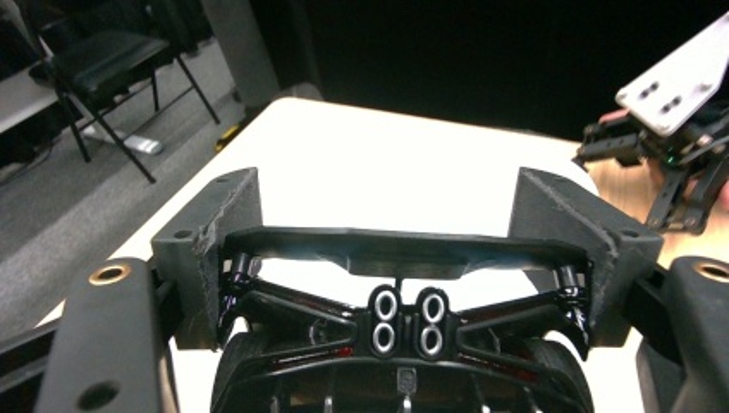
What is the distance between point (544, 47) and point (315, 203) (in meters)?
0.820

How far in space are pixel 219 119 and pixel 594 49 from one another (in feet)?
4.975

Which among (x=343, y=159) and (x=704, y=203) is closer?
(x=704, y=203)

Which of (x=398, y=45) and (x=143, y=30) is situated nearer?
(x=398, y=45)

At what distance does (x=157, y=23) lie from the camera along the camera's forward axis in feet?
5.398

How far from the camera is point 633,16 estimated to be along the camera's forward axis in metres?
0.808

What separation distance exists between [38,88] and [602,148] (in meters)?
1.956

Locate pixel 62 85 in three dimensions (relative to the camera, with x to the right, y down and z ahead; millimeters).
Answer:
(-1113, -448, 1364)

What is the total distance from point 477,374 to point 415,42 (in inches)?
44.20

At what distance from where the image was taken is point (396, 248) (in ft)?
0.253

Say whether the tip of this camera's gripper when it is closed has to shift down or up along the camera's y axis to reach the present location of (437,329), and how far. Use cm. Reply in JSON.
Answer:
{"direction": "down", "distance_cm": 2.7}

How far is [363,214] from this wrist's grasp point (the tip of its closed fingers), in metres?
0.283

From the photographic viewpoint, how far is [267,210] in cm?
40.8

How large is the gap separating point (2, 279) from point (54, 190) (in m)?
0.443

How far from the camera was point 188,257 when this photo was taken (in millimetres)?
72

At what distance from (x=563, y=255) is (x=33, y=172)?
221.8 cm

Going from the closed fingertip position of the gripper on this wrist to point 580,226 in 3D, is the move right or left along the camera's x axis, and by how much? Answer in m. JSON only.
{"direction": "right", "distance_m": 0.043}

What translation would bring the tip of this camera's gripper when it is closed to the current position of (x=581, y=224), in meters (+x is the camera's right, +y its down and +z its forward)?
(0.043, 0.009, -0.026)

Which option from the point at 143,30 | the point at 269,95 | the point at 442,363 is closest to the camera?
the point at 442,363

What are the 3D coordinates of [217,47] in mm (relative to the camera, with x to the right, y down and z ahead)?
(-913, -989, 2303)

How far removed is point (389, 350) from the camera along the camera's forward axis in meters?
0.068

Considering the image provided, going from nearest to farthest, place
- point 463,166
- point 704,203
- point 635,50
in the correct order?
point 704,203 < point 463,166 < point 635,50

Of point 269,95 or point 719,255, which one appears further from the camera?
point 269,95

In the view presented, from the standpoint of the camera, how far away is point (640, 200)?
0.348 m

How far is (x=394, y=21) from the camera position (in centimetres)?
104.8

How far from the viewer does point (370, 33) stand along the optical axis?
1111 mm

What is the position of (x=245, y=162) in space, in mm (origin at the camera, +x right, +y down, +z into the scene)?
(-150, -55, 467)
